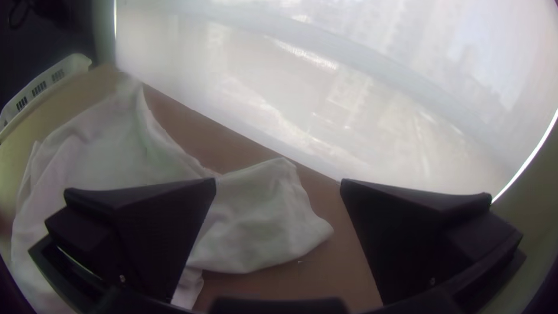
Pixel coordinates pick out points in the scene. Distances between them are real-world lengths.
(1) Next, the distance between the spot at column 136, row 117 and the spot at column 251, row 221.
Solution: 34.1 cm
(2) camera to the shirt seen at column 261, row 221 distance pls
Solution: 25.6 cm
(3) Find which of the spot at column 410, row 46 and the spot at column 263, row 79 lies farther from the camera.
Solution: the spot at column 263, row 79
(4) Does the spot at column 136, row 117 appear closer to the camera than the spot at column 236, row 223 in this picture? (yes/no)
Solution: no
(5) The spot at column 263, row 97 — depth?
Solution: 60.3 cm
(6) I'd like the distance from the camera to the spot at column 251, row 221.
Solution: 25.3 cm
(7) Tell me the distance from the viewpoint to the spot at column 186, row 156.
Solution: 31.4 cm
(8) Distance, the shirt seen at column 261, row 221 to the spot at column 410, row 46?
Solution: 45.6 cm
